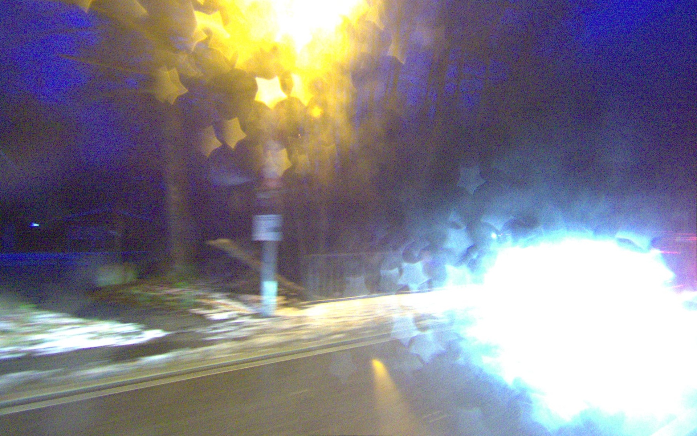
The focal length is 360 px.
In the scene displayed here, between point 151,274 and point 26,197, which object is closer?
point 151,274

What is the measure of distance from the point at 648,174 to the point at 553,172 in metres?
19.7

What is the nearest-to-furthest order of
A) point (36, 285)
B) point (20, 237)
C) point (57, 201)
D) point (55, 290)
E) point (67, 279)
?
point (55, 290), point (36, 285), point (67, 279), point (20, 237), point (57, 201)

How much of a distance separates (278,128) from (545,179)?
49.6 feet

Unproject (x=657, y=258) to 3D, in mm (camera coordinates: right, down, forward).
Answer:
(4254, 499, 4964)

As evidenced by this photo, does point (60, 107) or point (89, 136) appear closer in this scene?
point (60, 107)

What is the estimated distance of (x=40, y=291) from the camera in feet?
27.1

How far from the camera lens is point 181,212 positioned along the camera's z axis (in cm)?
911

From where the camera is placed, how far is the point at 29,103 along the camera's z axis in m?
10.0

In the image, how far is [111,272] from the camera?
8.62 m

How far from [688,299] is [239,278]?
29.5ft

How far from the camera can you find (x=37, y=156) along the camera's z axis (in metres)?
10.1

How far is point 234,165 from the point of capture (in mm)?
24763

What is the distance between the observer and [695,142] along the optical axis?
218 feet

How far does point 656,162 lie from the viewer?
92.5 feet

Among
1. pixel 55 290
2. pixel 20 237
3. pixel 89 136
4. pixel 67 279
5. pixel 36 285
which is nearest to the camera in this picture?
pixel 55 290

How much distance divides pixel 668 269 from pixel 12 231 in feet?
132

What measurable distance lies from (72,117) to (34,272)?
514cm

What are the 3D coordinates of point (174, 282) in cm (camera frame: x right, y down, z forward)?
(-405, 135, 818)

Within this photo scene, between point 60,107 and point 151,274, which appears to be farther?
point 60,107

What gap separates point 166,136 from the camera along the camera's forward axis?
876 centimetres

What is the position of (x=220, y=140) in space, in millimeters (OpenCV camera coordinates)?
(-6831, -4022, 18737)

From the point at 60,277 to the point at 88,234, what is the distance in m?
26.3
